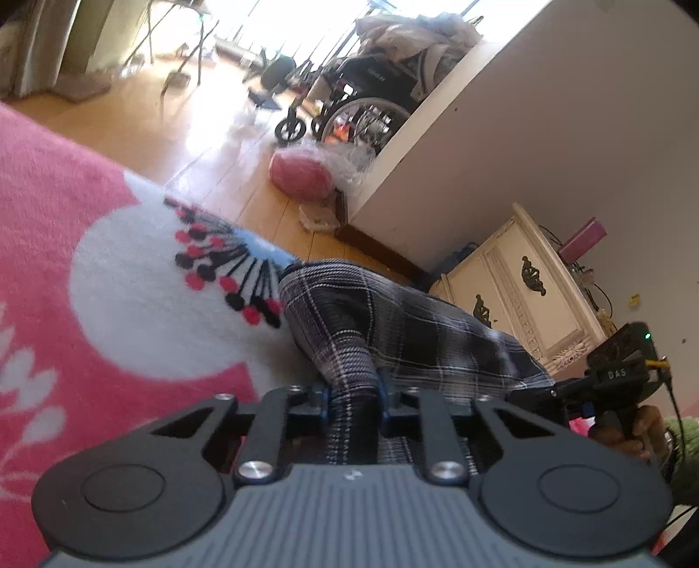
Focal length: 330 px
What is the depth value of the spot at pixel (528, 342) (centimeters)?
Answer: Close to 76.3 centimeters.
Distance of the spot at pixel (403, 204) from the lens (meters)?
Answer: Approximately 1.159 meters.
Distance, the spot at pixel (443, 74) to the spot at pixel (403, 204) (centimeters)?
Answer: Straight line: 57.7 centimeters.
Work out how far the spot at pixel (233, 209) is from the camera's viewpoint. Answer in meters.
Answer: I'd say 1.016 meters.
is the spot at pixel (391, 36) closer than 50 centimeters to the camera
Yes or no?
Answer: no
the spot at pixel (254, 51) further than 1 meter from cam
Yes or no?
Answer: yes
